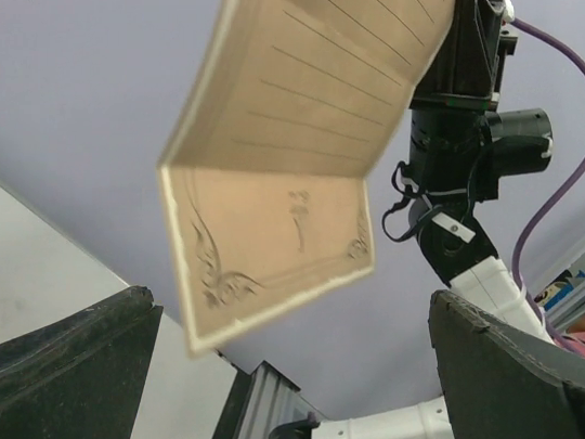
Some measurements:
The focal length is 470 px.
- Along the line the hand is pointing, how far ahead of the fingertips does the envelope seen at (323,49) lie in centimeters? A rough figure will do. Format: JSON
- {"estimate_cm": 10}
- Determine whether the gripper is lined up with the envelope seen at (323,49) to a tolerance of 1.6 cm. Format: JSON
- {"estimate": false}
